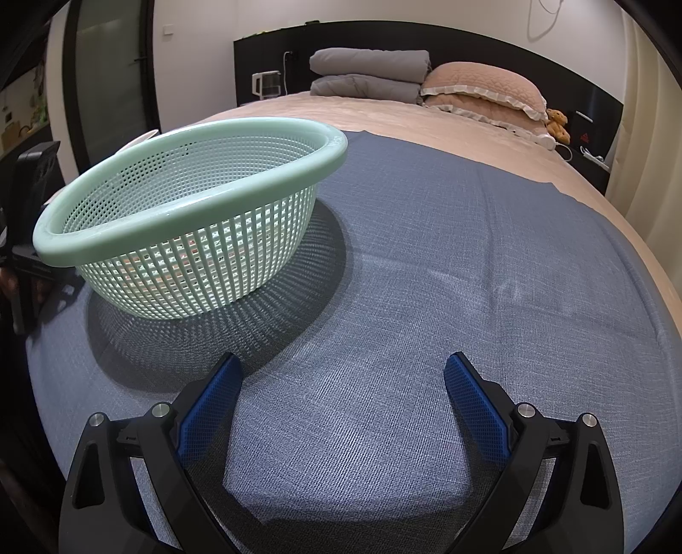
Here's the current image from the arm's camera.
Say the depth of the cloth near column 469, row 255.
0.170 metres
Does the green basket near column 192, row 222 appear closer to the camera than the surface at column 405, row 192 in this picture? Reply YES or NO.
YES
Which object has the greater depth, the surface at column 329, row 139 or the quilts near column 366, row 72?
the quilts near column 366, row 72
